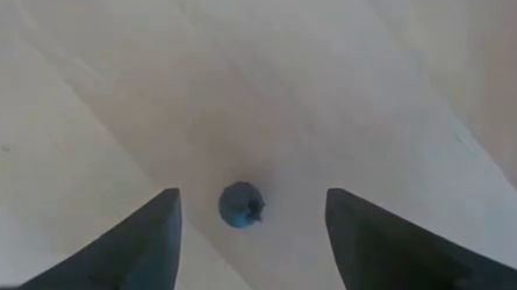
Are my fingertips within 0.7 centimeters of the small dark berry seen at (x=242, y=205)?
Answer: nope
